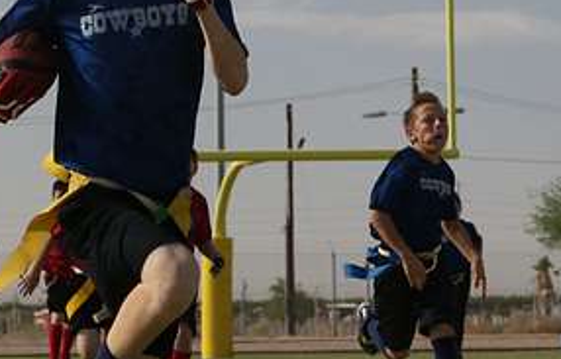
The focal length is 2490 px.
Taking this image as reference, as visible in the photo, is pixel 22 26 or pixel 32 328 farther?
pixel 32 328

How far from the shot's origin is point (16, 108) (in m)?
7.78

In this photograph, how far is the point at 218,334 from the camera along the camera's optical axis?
3366cm

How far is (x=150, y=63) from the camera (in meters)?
7.80

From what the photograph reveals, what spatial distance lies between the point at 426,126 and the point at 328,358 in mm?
21800

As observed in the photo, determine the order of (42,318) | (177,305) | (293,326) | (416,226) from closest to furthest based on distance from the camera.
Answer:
(177,305) < (416,226) < (42,318) < (293,326)

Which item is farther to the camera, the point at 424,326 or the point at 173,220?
the point at 424,326

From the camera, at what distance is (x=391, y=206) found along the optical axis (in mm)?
13899

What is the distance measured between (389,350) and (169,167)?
22.3ft

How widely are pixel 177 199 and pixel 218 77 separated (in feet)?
1.56

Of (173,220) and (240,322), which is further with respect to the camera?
(240,322)

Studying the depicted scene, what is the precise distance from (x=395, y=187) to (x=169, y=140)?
20.0 feet

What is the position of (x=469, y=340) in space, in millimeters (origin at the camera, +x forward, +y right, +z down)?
(48741, 3691, 3139)

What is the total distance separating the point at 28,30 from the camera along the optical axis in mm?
7838

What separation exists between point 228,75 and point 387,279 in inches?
258

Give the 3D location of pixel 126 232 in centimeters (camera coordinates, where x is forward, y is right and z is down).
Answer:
(775, -48, 17)

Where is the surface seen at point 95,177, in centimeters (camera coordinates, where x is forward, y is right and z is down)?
(786, -59, -1)

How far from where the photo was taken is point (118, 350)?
25.2 feet

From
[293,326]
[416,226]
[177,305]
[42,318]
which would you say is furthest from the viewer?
[293,326]

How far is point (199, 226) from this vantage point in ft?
43.2

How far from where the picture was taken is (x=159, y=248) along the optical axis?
7.67 m

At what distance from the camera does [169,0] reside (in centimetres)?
780

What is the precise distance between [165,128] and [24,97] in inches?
18.0
